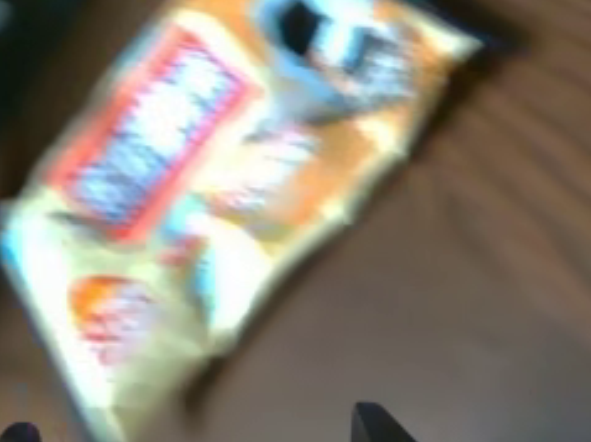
(1) What's the straight distance from the spot at (305, 1) over to the spot at (527, 275) (inches)?
Solution: 4.9
(2) Is the spot at (527, 275) or the spot at (189, 295) the nearer one?
Solution: spot at (527, 275)
(3) What's the range from the camera to the spot at (488, 267) (inches)?
Solution: 10.7
(4) Tell me the distance from the viewpoint to the spot at (305, 1). Use inches.
Solution: 11.6
(5) If you measured straight from the spot at (134, 80) to the spot at (189, 65) with a ruler, what would you get (inches)?
Solution: 1.0
(6) How far from the spot at (189, 295) is the spot at (488, 267) (inches)?
Solution: 4.4
(7) Under 8in from the camera, the spot at (433, 119)? True or false?
Solution: False.
